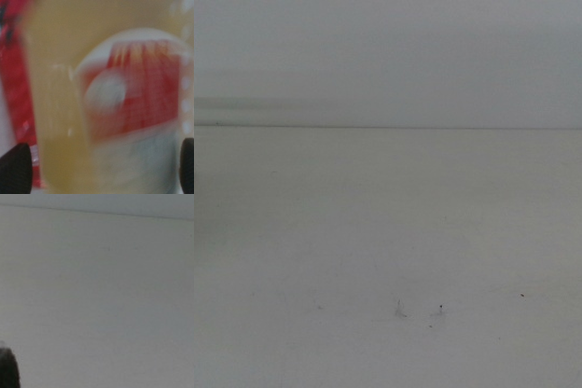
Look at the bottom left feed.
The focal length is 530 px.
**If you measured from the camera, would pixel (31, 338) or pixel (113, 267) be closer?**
pixel (31, 338)

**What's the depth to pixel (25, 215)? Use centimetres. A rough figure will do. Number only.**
62

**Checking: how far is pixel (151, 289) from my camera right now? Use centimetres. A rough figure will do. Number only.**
49

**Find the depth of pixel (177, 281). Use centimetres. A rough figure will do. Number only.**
51

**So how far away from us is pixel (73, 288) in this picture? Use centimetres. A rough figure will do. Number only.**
49

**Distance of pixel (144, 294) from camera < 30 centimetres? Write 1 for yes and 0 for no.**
0

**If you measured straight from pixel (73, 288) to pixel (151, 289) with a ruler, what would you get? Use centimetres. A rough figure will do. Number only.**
7

